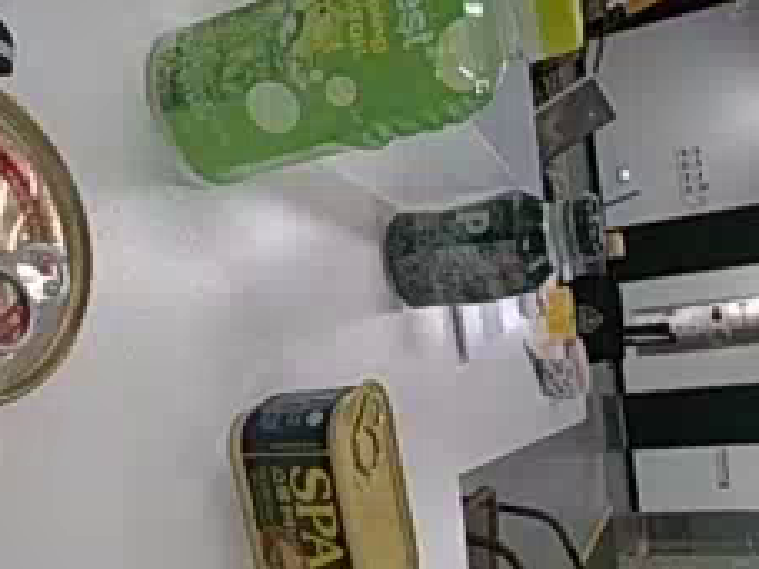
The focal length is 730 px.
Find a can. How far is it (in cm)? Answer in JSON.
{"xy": [317, 460], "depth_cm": 27.4}
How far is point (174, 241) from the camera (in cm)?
27.3
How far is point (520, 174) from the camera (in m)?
0.54
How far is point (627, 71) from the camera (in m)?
6.55
